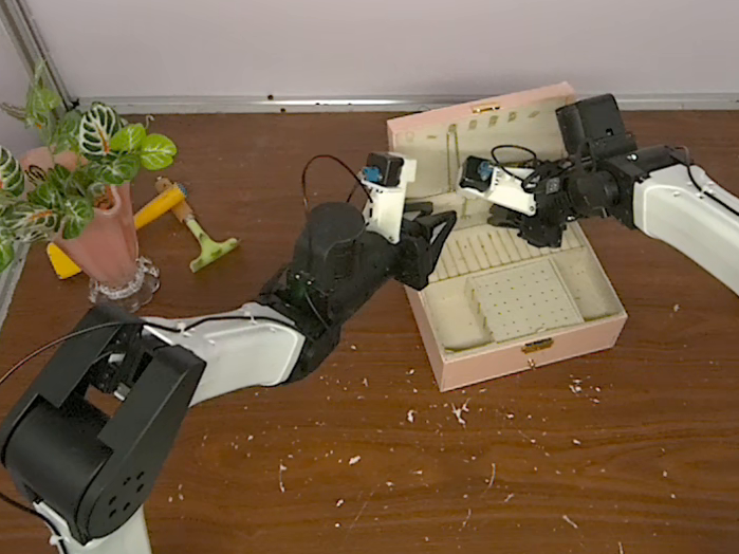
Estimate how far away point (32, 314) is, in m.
1.01
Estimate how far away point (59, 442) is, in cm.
49.3
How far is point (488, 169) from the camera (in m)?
0.83
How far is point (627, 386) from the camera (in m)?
0.93
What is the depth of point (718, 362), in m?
0.95
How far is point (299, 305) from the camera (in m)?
0.75
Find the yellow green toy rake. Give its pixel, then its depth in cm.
(210, 247), 106.6 cm
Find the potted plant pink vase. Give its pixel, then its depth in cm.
(69, 183), 87.1 cm
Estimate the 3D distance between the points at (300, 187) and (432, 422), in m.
0.39
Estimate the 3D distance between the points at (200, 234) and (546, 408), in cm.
51.5
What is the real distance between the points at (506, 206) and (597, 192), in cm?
14.3
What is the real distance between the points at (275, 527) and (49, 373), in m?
0.42
